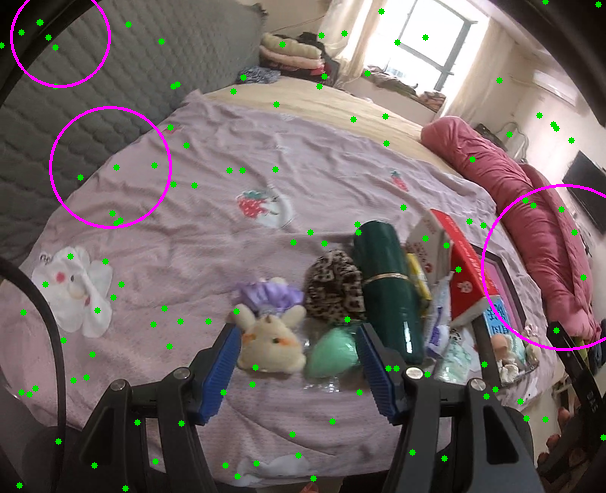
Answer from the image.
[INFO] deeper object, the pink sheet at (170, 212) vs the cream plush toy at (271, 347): pink sheet
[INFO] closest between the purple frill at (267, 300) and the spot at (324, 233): purple frill at (267, 300)
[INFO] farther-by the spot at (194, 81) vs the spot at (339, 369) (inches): 14.7
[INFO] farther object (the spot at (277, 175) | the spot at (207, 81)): spot at (207, 81)
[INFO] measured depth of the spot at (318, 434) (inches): 6.9
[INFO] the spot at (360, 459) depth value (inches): 7.2
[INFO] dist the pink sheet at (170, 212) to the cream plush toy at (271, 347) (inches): 8.7
